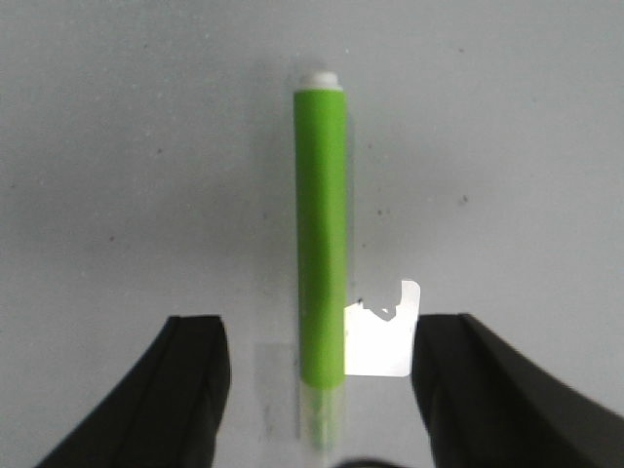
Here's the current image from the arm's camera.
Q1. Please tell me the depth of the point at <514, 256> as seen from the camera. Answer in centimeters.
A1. about 17.1 cm

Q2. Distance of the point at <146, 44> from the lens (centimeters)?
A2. about 15.4 cm

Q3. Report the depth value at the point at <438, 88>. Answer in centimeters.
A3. about 16.1 cm

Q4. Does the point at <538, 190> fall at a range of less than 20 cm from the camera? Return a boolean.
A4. true

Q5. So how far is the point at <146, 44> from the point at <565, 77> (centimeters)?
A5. about 13.9 cm

